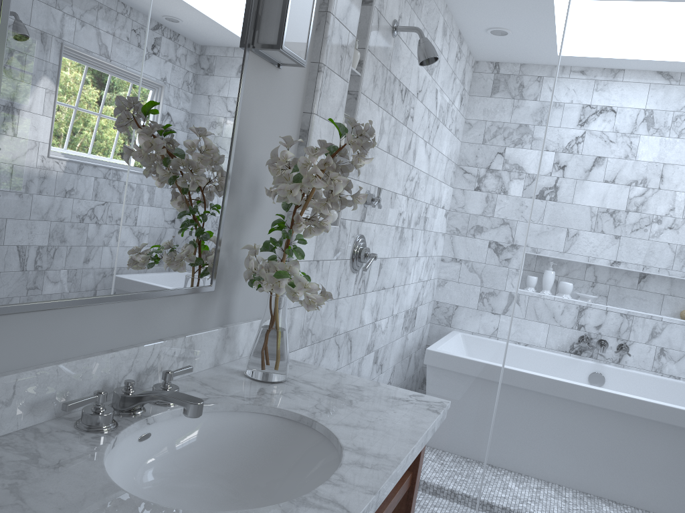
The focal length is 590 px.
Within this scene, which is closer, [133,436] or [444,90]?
[133,436]

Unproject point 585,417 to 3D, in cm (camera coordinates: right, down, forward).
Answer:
(181, 120, 441)

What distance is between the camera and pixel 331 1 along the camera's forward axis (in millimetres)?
1893

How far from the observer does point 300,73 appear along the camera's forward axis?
1.86 m

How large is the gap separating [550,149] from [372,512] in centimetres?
575

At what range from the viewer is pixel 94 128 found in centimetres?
110

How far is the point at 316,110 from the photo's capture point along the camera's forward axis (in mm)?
1924

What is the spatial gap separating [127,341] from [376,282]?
3.89 meters

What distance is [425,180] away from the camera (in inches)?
232

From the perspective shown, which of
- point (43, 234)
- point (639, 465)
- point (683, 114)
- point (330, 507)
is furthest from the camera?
point (683, 114)

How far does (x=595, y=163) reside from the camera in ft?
19.5

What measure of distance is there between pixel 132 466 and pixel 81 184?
567 millimetres

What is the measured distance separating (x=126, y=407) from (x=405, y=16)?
5526 millimetres

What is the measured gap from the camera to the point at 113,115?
1.14 meters

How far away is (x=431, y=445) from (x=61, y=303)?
423 cm

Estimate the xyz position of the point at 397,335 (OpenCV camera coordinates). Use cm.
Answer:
(49, 71, 532)

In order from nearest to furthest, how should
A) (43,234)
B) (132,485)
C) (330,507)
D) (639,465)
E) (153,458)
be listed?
(330,507), (43,234), (132,485), (153,458), (639,465)

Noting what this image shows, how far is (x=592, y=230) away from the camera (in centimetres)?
569

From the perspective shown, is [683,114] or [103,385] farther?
[683,114]

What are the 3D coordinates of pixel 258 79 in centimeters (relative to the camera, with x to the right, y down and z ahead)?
(-23, -49, 164)

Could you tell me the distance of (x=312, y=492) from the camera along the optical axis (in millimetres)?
1013

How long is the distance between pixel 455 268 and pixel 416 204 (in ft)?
2.78

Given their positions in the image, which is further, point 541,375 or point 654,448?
point 541,375
